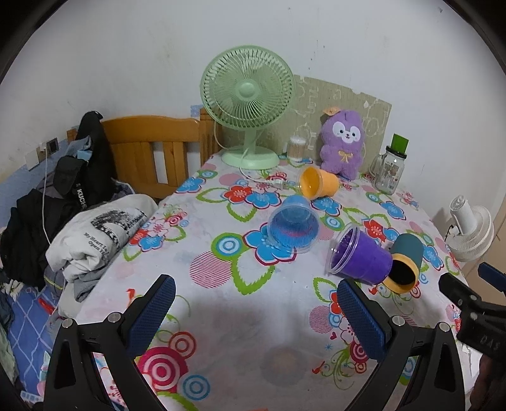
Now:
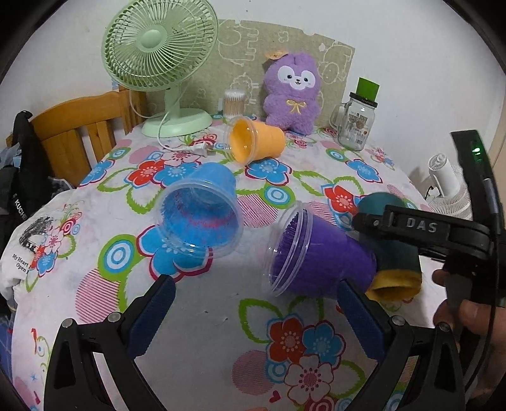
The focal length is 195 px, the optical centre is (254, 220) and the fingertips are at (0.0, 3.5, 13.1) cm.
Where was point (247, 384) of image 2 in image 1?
[317, 325]
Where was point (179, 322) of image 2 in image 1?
[277, 286]
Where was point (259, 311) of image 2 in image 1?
[325, 285]
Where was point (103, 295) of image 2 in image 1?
[218, 268]
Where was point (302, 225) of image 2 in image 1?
[355, 235]
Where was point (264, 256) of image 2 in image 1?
[326, 256]
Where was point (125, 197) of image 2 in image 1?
[226, 208]
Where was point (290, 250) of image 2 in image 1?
[347, 245]
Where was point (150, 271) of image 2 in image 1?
[256, 256]
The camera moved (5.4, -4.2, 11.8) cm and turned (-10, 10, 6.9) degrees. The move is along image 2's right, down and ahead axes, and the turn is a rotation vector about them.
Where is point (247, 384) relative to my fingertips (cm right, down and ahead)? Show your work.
Match in image 1: (317, 325)
Lens distortion: too large to triangulate
Depth by eye ≈ 10.5 cm
Right of the camera ≈ -0.5 cm
Down from the camera ≈ 12.0 cm
From the fingertips = (right, down, depth) - fingertips = (-0.5, 12.0, 10.5) - (0.0, 3.5, 13.1) = (-0.5, 8.5, -2.6) cm
Between the fingers? no
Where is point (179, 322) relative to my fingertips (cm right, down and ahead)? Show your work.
Match in image 1: (277, 286)
Lens distortion: too large to triangulate
Depth by eye ≈ 13.3 cm
Right of the camera ≈ -6.1 cm
Down from the camera ≈ 8.2 cm
From the fingertips = (right, down, depth) - fingertips = (-6.1, 8.2, 13.3) - (0.0, 3.5, 13.1) = (-6.1, 4.7, 0.2) cm
Between the fingers? no
